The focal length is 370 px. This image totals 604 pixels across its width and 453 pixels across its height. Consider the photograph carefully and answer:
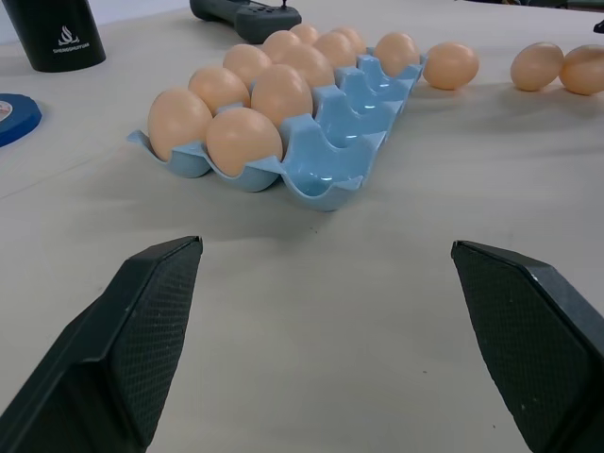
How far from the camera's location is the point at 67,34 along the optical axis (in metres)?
0.386

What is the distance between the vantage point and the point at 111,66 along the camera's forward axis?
423 mm

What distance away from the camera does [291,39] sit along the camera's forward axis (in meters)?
0.298

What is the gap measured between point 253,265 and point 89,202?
0.119m

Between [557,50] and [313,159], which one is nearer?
[313,159]

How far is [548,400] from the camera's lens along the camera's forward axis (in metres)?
0.064

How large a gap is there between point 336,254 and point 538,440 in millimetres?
123

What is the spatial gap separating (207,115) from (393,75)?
0.181m

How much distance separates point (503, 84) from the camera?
354 mm

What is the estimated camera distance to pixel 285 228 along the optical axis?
201 millimetres

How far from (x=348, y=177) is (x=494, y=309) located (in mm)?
129

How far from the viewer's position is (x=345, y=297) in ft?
0.522

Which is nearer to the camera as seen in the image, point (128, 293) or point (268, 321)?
point (128, 293)

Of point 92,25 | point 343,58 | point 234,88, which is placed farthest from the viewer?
point 92,25

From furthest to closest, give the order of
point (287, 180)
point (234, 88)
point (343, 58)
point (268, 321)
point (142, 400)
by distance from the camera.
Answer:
point (343, 58) → point (234, 88) → point (287, 180) → point (268, 321) → point (142, 400)

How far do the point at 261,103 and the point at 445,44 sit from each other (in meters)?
0.197

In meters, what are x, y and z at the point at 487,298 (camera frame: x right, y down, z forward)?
(0.043, 0.016, 0.085)

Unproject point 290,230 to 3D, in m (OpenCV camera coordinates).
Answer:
(-0.006, 0.001, 0.199)

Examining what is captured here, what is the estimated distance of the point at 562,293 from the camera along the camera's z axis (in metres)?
0.066

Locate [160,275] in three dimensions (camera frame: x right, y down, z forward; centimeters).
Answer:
(-2.8, 0.9, 7.3)

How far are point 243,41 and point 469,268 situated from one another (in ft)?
1.605

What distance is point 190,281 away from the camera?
92 millimetres
